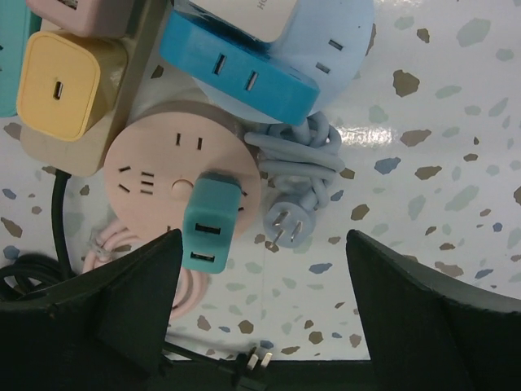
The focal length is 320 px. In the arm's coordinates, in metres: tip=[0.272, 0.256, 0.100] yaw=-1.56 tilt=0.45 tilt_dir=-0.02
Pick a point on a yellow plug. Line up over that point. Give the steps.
Yellow plug: pixel (71, 72)
Going straight down, the gripper lands at: (263, 188)
Error right in the image ≈ -0.077 m
Error up in the image ≈ 0.072 m
Image right, in the arm's axes = (cos(yaw), sin(yaw)) = (cos(-1.56), sin(-1.56)) = (0.011, -1.000)
Image up, in the arm's axes = (-sin(yaw), cos(yaw)) = (1.000, 0.011)
Move = error right × image right + error up × image up = -0.077 × (0.011, -1.000) + 0.072 × (1.000, 0.011) = (0.071, 0.078) m
Goal = tip + move = (0.272, 0.256) + (0.071, 0.078) = (0.343, 0.334) m
Length of the move = √(0.071² + 0.078²) = 0.105 m
Lined up already (within 0.02 m)? 0.105 ≥ 0.02, so no
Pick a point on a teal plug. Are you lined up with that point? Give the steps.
Teal plug: pixel (212, 209)
Going straight down, the gripper lands at: (263, 188)
Error right in the image ≈ -0.025 m
Error up in the image ≈ 0.008 m (as if seen from straight overhead; perspective puts the point's pixel below the landing spot)
Image right, in the arm's axes = (cos(yaw), sin(yaw)) = (cos(-1.56), sin(-1.56)) = (0.011, -1.000)
Image up, in the arm's axes = (-sin(yaw), cos(yaw)) = (1.000, 0.011)
Move = error right × image right + error up × image up = -0.025 × (0.011, -1.000) + 0.008 × (1.000, 0.011) = (0.008, 0.025) m
Goal = tip + move = (0.272, 0.256) + (0.008, 0.025) = (0.280, 0.281) m
Length of the move = √(0.008² + 0.025²) = 0.026 m
Lined up (within 0.02 m)? 0.026 ≥ 0.02, so no
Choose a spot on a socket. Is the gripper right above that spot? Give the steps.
Socket: pixel (80, 158)
Going straight down, the gripper lands at: (263, 188)
Error right in the image ≈ -0.111 m
Error up in the image ≈ 0.022 m
Image right, in the arm's axes = (cos(yaw), sin(yaw)) = (cos(-1.56), sin(-1.56)) = (0.011, -1.000)
Image up, in the arm's axes = (-sin(yaw), cos(yaw)) = (1.000, 0.011)
Move = error right × image right + error up × image up = -0.111 × (0.011, -1.000) + 0.022 × (1.000, 0.011) = (0.021, 0.111) m
Goal = tip + move = (0.272, 0.256) + (0.021, 0.111) = (0.293, 0.367) m
Length of the move = √(0.021² + 0.111²) = 0.113 m
Lined up (within 0.02 m)? 0.113 ≥ 0.02, so no
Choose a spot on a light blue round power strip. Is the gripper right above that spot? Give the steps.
Light blue round power strip: pixel (324, 45)
Going straight down, the gripper lands at: (263, 188)
Error right in the image ≈ 0.032 m
Error up in the image ≈ 0.083 m
Image right, in the arm's axes = (cos(yaw), sin(yaw)) = (cos(-1.56), sin(-1.56)) = (0.011, -1.000)
Image up, in the arm's axes = (-sin(yaw), cos(yaw)) = (1.000, 0.011)
Move = error right × image right + error up × image up = 0.032 × (0.011, -1.000) + 0.083 × (1.000, 0.011) = (0.083, -0.031) m
Goal = tip + move = (0.272, 0.256) + (0.083, -0.031) = (0.355, 0.225) m
Length of the move = √(0.083² + (-0.031)²) = 0.089 m
Lined up (within 0.02 m)? 0.089 ≥ 0.02, so no
